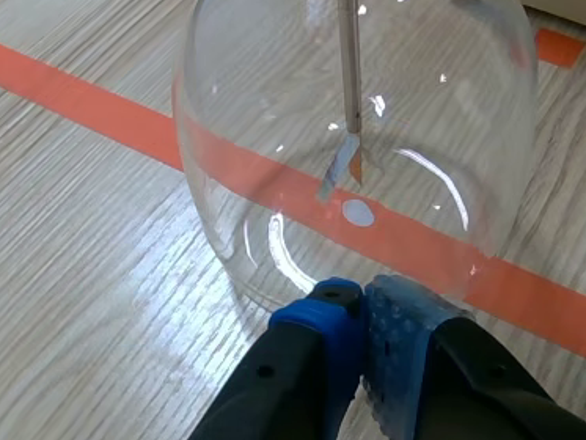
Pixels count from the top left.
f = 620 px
The distance between the lens and the spot at pixel 145,308 is 197mm.
The distance between the lens and the spot at pixel 216,88 is 141mm.
The distance between the lens and the spot at pixel 318,355 is 112mm.
The distance between the lens and the spot at pixel 47,283 is 207mm.
The distance between the lens and the spot at pixel 203,384 is 179mm.
